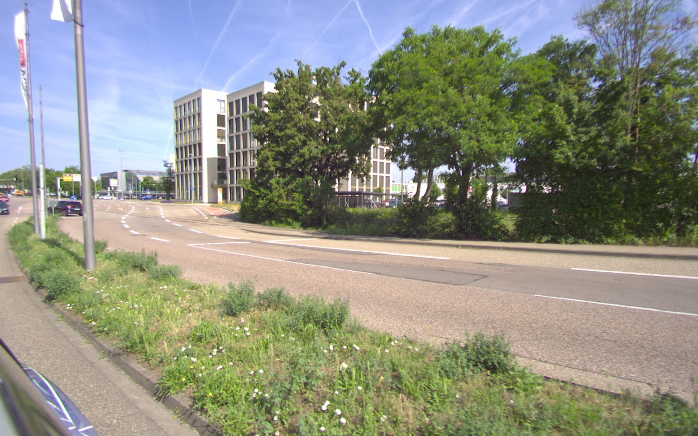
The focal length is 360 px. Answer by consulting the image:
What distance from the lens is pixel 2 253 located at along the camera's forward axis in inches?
542

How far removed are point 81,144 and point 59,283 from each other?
129 inches

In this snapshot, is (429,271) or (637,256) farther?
(637,256)

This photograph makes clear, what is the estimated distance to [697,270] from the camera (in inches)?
322

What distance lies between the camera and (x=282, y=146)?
3076cm

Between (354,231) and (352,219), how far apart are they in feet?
8.85

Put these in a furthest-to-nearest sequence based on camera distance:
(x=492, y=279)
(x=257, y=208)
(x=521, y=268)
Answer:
(x=257, y=208) > (x=521, y=268) > (x=492, y=279)

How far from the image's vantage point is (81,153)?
313 inches

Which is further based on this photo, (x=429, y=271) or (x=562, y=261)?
(x=562, y=261)

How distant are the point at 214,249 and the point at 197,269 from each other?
19.2 feet

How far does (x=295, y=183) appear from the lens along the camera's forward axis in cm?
3015

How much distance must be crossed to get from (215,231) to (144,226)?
6753 millimetres

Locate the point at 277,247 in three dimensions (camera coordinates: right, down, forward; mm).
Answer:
(-2706, 1243, 14825)

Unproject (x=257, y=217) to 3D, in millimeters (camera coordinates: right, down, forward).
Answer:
(-7850, 17, 33131)

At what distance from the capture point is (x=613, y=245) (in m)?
13.5

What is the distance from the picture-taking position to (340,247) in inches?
595

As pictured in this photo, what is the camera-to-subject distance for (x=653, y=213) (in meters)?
13.1

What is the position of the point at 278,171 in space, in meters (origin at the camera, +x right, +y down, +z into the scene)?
(-6.52, -4.43, 36.47)

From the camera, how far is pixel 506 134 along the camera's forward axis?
1531 centimetres

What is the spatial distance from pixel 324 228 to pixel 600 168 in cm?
1863

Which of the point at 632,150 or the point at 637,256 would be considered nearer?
the point at 637,256

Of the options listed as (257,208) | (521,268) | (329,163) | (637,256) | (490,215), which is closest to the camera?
(521,268)

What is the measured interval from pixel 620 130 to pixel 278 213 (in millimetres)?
23255
